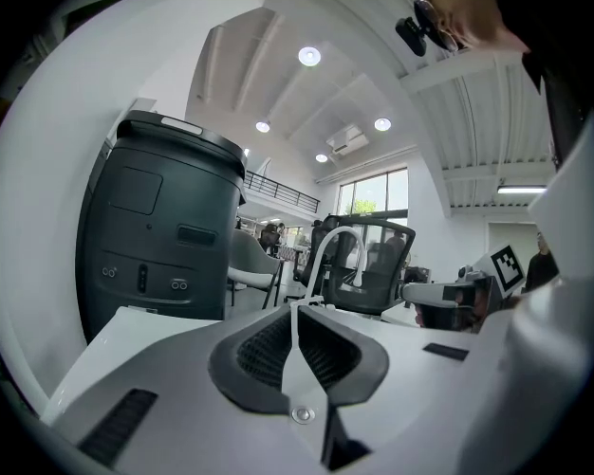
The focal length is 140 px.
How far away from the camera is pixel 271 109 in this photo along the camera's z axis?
4034 mm

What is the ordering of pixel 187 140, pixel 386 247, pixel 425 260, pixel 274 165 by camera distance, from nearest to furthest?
1. pixel 187 140
2. pixel 386 247
3. pixel 425 260
4. pixel 274 165

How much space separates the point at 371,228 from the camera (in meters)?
0.783

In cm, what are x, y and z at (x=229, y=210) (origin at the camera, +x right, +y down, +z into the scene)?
(-23.8, -9.4, 47.3)

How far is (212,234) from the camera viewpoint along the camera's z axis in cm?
41.5

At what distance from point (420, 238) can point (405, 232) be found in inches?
147.37

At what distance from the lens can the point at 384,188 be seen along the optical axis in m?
4.624

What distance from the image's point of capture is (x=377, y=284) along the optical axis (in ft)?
2.807

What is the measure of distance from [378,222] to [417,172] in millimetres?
4675

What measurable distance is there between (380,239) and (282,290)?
6.012ft

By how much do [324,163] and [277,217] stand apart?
3.444 metres

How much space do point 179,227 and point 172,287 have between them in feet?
0.604

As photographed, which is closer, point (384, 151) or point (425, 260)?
point (425, 260)

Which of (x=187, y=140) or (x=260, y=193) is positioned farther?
(x=260, y=193)

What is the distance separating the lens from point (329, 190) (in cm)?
663.0

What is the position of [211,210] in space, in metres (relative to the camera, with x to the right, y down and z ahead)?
(-0.268, -0.083, 0.405)

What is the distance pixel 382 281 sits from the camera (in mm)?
856

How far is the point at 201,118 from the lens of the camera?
3.480 meters

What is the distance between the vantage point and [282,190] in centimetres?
620.9

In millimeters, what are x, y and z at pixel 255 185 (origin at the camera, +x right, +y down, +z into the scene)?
(-1705, -2163, 5615)

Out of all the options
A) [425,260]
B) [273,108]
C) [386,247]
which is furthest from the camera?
[273,108]

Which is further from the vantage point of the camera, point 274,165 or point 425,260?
point 274,165

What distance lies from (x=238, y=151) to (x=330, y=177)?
6494mm
